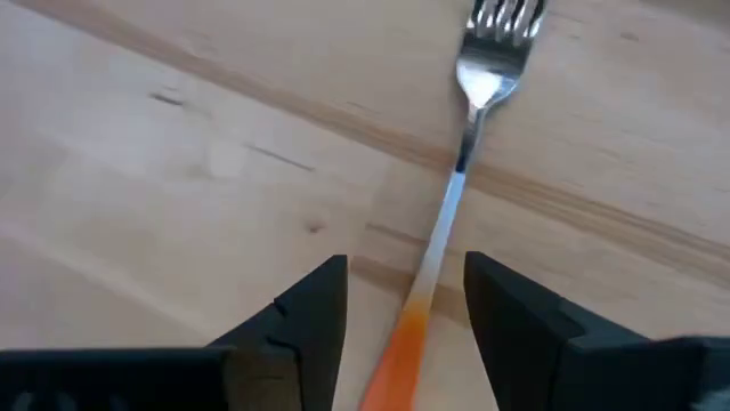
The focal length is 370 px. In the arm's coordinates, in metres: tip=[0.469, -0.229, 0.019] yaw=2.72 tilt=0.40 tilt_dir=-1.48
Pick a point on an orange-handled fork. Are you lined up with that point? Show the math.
Orange-handled fork: pixel (451, 218)
Spot straight below the gripper: (413, 260)
Offset right in the picture ≈ 0.013 m
Offset up in the picture ≈ 0.015 m
Picture right, in the arm's axes = (cos(yaw), sin(yaw)) = (cos(2.72), sin(2.72)) = (-0.912, 0.409)
Picture up, in the arm's axes = (-sin(yaw), cos(yaw)) = (-0.409, -0.912)
Move = offset right · picture right + offset up · picture up = 0.013 · (-0.912, 0.409) + 0.015 · (-0.409, -0.912) = (-0.018, -0.008) m
Goal = tip + move = (0.469, -0.229) + (-0.018, -0.008) = (0.451, -0.237) m
Distance to move = √((-0.018)² + (-0.008)²) = 0.01970 m
Lined up (within 0.02 m)? 0.01970 < 0.02, so yes
